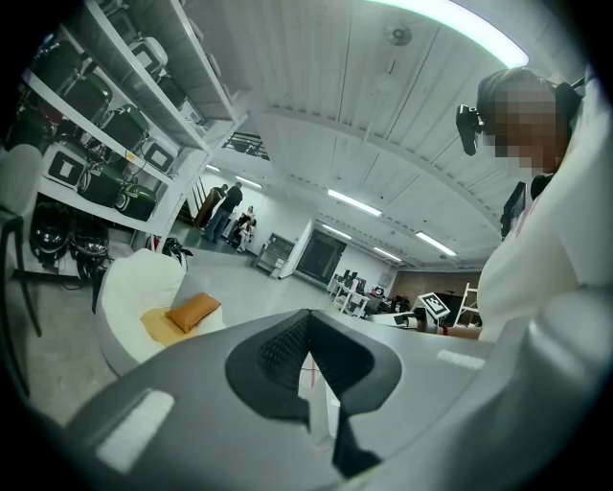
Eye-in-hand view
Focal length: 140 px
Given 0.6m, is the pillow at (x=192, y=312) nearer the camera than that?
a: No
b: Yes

a

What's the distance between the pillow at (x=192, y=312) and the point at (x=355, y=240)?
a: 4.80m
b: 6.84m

a

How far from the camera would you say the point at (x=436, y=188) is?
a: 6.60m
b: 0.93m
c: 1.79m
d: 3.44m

c

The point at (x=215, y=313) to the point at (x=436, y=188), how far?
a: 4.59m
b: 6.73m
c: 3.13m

c

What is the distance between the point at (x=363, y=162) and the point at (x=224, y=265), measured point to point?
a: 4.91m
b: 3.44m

b

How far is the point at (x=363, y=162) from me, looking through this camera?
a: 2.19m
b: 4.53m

a

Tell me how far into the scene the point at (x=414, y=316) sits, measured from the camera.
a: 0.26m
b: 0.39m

a

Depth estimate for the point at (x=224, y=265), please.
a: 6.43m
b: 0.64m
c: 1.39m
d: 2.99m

d

